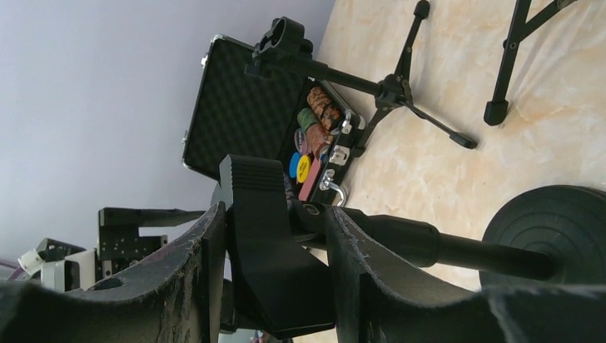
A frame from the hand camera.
depth at point 315,107 - 605 mm
point 435,279 ↔ point 315,107 distance - 542 mm
spatial distance point 306,215 to point 254,178 - 32 mm
point 535,42 distance to camera - 290 mm
depth of point 345,218 - 127 mm
point 254,178 camera distance - 157 mm
